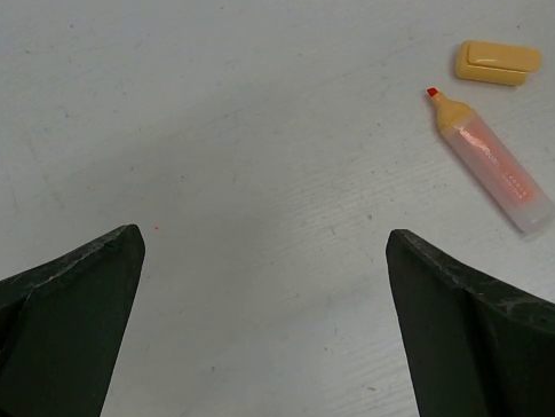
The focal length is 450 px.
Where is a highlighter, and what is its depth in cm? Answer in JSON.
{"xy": [474, 142], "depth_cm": 26.3}
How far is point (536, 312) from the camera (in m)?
0.078
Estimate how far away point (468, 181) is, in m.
0.271
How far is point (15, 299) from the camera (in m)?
0.086
